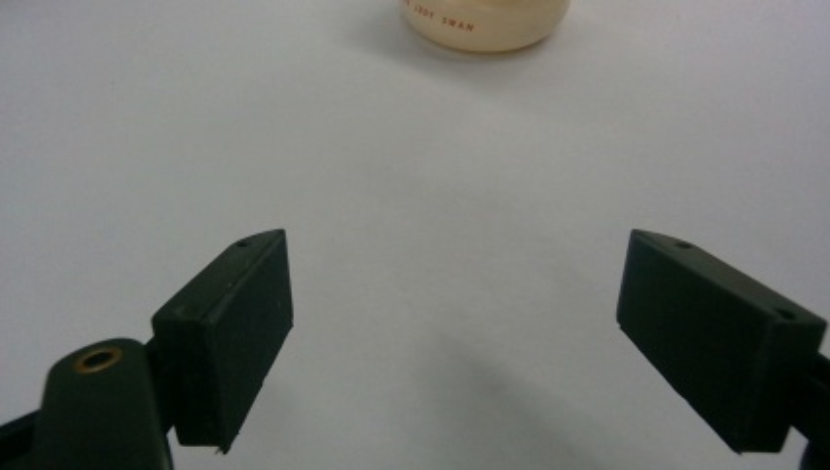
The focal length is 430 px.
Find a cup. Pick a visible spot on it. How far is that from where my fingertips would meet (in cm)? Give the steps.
Where the fingertips would meet: at (447, 259), depth ≈ 11.2 cm
Cup: at (488, 26), depth ≈ 22.7 cm
Forward = object depth − fingertip depth = 22.7 − 11.2 = 11.5 cm
Right of the fingertips ≈ 3.1 cm
Down from the fingertips ≈ -11.8 cm
Total distance = √(forward² + right² + down²) = √(11.5² + 3.1² + (-11.8)²) = 16.8 cm
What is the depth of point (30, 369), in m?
0.14
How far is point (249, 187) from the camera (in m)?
0.19
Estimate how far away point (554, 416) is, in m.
0.13
